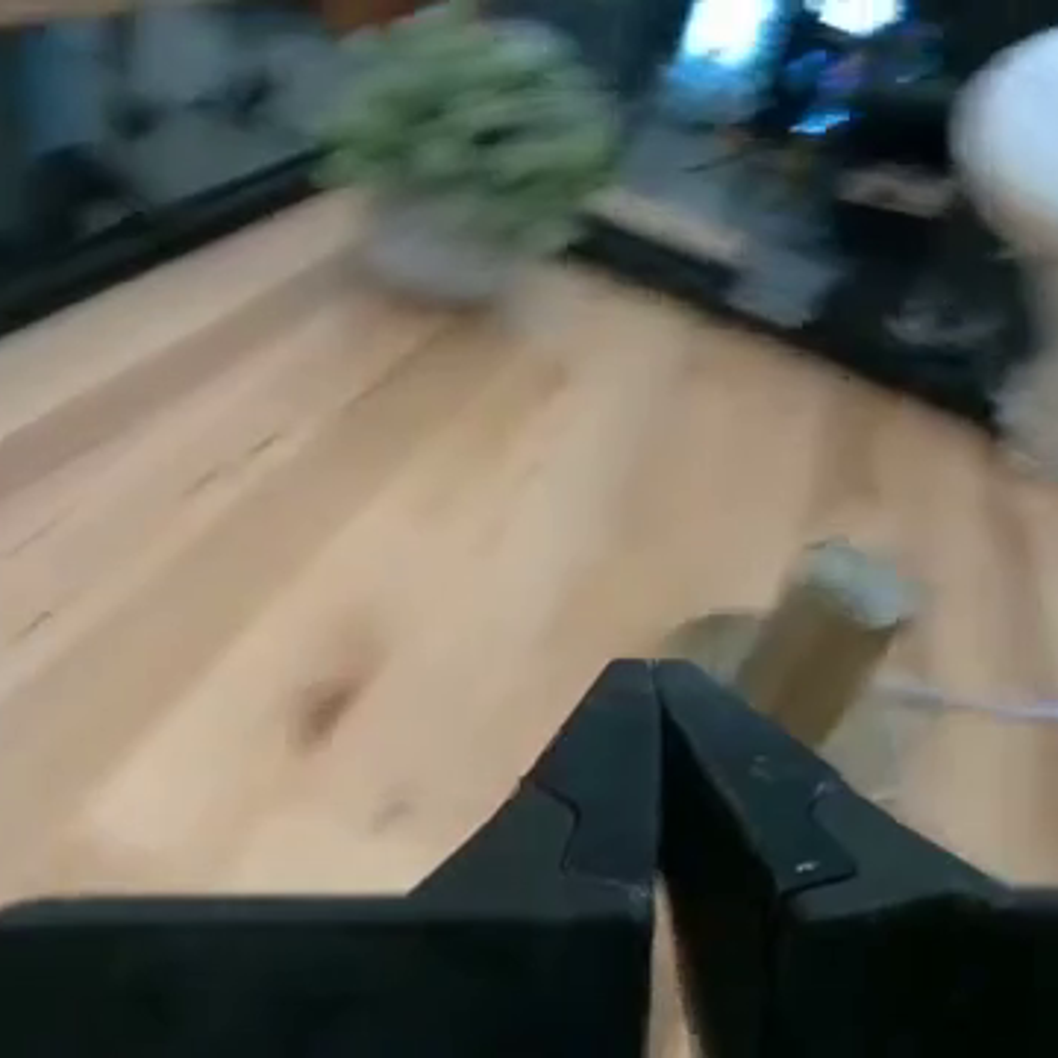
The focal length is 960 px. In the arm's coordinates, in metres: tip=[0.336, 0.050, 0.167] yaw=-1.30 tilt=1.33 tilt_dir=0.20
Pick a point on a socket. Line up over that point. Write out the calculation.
Socket: at (833, 630)
Going straight down, the gripper lands: below the image
Gap right in the image ≈ 0.103 m
Gap up in the image ≈ 0.157 m
Image right, in the arm's axes = (cos(yaw), sin(yaw)) = (cos(-1.30), sin(-1.30)) = (0.267, -0.964)
Image up, in the arm's axes = (-sin(yaw), cos(yaw)) = (0.964, 0.267)
Move = gap right × image right + gap up × image up = 0.103 × (0.267, -0.964) + 0.157 × (0.964, 0.267) = (0.179, -0.057) m
New position = tip + move = (0.336, 0.050) + (0.179, -0.057) = (0.515, -0.007) m
Length of the move = √(0.179² + (-0.057)²) = 0.188 m
Lined up to begin with (within 0.02 m)? 0.188 ≥ 0.02, so no
